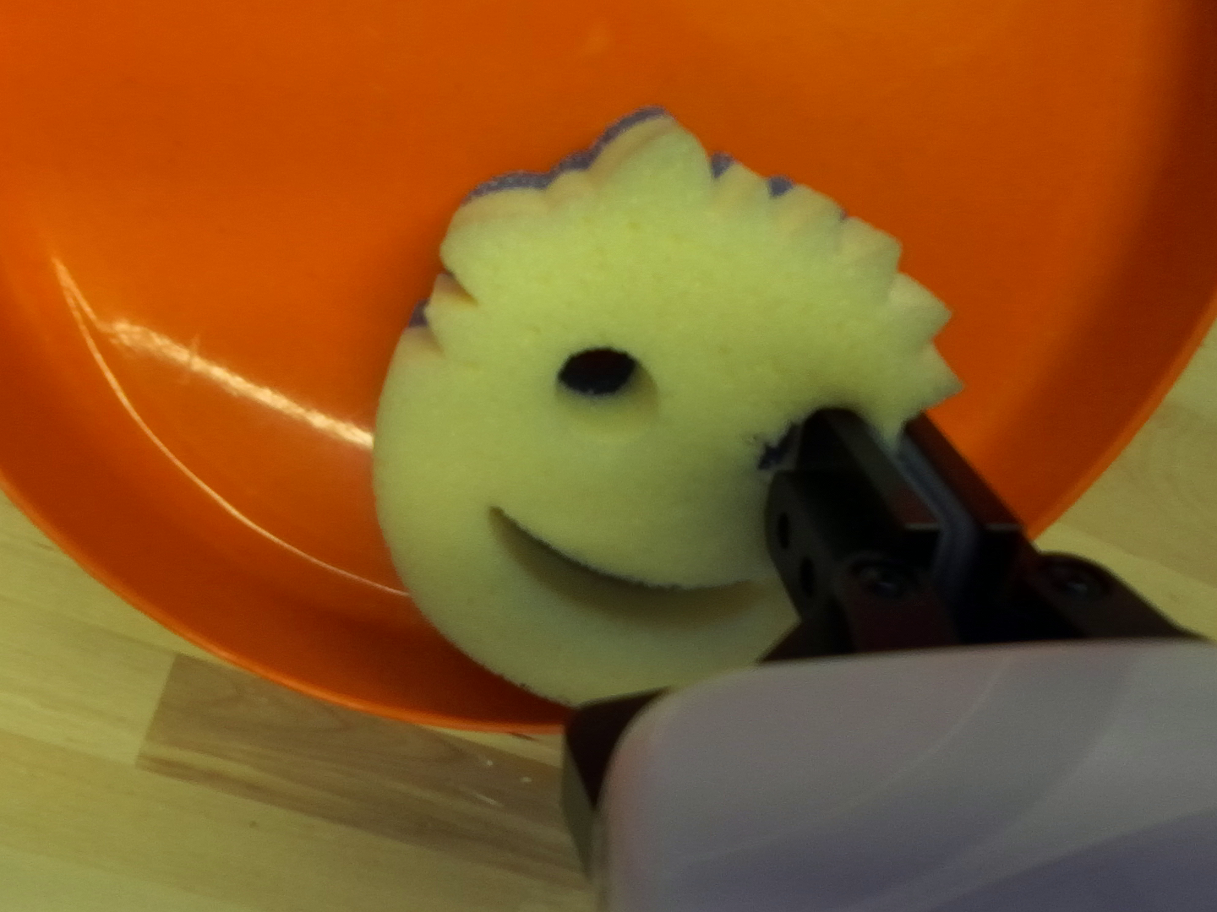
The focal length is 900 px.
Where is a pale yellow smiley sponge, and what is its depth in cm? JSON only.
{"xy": [666, 308], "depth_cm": 14.0}
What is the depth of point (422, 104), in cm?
16.9
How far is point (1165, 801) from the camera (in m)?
0.066
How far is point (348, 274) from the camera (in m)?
0.180
